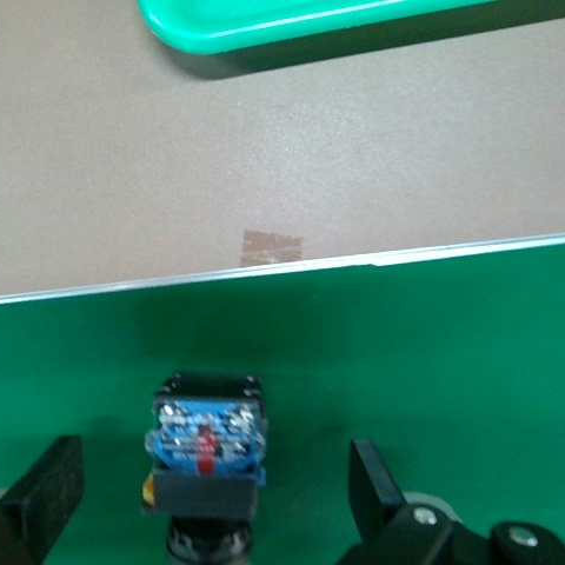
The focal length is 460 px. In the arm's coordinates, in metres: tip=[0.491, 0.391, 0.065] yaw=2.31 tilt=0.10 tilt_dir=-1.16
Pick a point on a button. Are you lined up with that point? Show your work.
Button: pixel (207, 440)
Where the gripper would land: (220, 450)
Offset right in the image ≈ 0.001 m
Offset up in the image ≈ 0.014 m
Image right, in the arm's axes = (cos(yaw), sin(yaw)) = (cos(2.31), sin(2.31)) = (-0.674, 0.739)
Image up, in the arm's axes = (-sin(yaw), cos(yaw)) = (-0.739, -0.674)
Move = offset right × image right + offset up × image up = 0.001 × (-0.674, 0.739) + 0.014 × (-0.739, -0.674) = (-0.011, -0.009) m
New position = tip + move = (0.491, 0.391) + (-0.011, -0.009) = (0.480, 0.382) m
Distance to move = √((-0.011)² + (-0.009)²) = 0.014 m
Lined up (within 0.02 m)? 0.014 < 0.02, so yes
